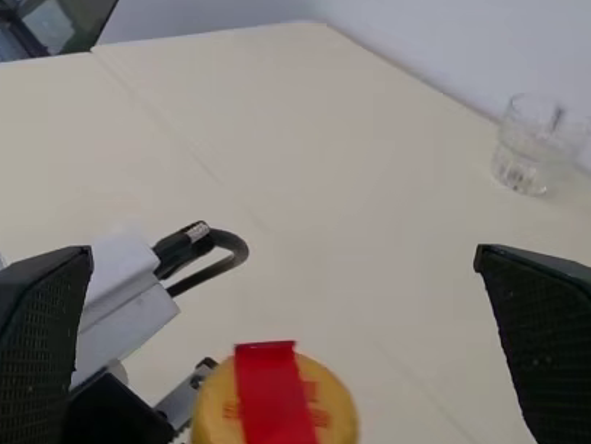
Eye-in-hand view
measured depth of the cap near x=272, y=437:
10.3 centimetres
the surface at x=150, y=433 or the surface at x=302, y=253 farther away:
The surface at x=302, y=253
depth excess of the surface at x=310, y=41 over the surface at x=462, y=119:
12.5 centimetres
